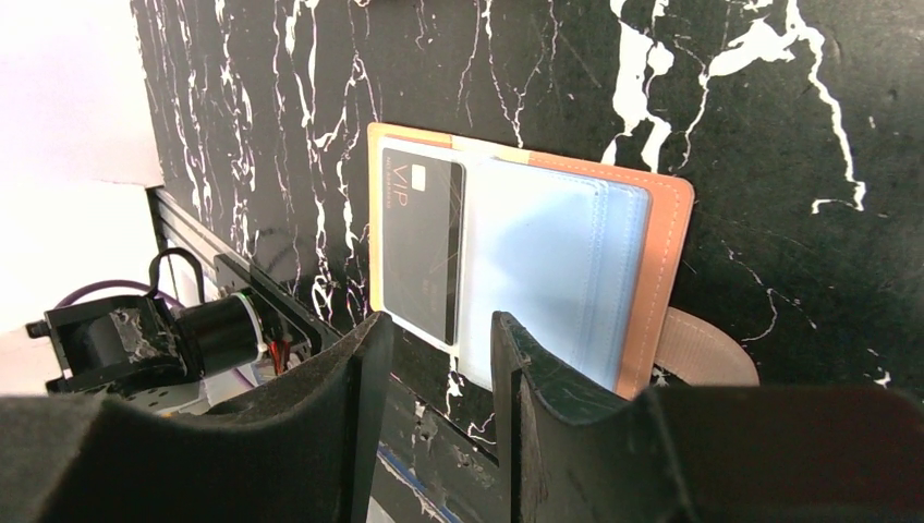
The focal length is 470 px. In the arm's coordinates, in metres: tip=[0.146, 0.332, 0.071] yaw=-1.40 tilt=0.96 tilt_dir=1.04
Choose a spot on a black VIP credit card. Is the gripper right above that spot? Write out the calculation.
Black VIP credit card: at (422, 180)
Going straight down, the gripper lands at: (527, 287)
Offset right in the image ≈ -0.062 m
Offset up in the image ≈ 0.034 m
Image right, in the arm's axes = (cos(yaw), sin(yaw)) = (cos(-1.40), sin(-1.40)) = (0.170, -0.985)
Image up, in the arm's axes = (-sin(yaw), cos(yaw)) = (0.985, 0.170)
Move = offset right × image right + offset up × image up = -0.062 × (0.170, -0.985) + 0.034 × (0.985, 0.170) = (0.023, 0.067) m
Goal = tip + move = (0.146, 0.332) + (0.023, 0.067) = (0.169, 0.399) m
Length of the move = √(0.023² + 0.067²) = 0.071 m
Lined up (within 0.02 m)? 0.071 ≥ 0.02, so no
